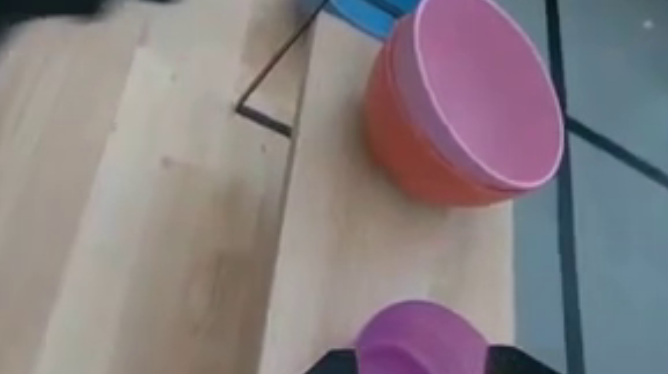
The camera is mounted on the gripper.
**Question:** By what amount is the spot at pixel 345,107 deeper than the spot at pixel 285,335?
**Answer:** 0.119 metres

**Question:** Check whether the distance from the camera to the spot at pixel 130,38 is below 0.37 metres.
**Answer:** no

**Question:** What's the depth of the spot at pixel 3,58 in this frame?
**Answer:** 0.597 metres

